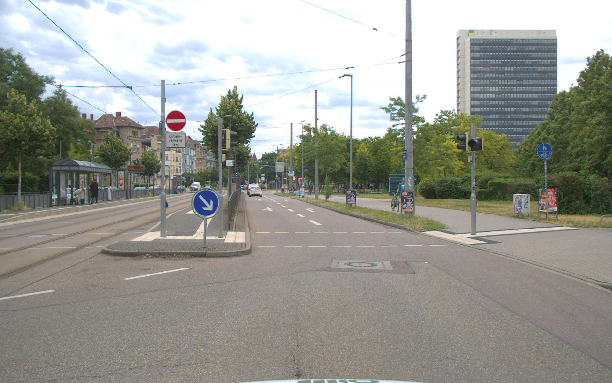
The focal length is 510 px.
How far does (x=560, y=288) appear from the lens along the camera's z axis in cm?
811

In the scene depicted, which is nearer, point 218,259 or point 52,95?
point 218,259

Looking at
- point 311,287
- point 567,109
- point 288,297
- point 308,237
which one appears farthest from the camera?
point 567,109

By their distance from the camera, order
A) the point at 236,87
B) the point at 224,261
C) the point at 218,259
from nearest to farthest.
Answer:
the point at 224,261 → the point at 218,259 → the point at 236,87

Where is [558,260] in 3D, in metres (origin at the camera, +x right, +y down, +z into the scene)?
(5.20, 1.45, 10.82)

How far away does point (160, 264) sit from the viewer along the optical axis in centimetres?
1013

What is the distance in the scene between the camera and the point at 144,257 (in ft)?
36.5

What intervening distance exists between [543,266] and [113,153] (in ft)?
141

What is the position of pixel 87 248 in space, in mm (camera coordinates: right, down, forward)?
(-5565, 1424, 12805)

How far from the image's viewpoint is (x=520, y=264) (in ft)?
34.2

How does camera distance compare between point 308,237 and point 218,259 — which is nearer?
point 218,259

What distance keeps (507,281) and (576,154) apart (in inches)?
1868

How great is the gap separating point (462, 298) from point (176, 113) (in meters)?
10.7

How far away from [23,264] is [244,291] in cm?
541

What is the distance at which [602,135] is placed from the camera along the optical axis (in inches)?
1411

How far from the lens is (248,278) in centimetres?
869

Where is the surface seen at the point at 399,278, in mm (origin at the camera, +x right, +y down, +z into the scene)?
(1551, 1499, 9040)

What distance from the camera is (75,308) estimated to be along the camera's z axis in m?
6.55

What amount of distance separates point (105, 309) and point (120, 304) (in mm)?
364

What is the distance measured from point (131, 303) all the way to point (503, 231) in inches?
493

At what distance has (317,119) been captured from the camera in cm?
5514

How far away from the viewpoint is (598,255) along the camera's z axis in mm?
11115

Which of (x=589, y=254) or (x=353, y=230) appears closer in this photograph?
(x=589, y=254)
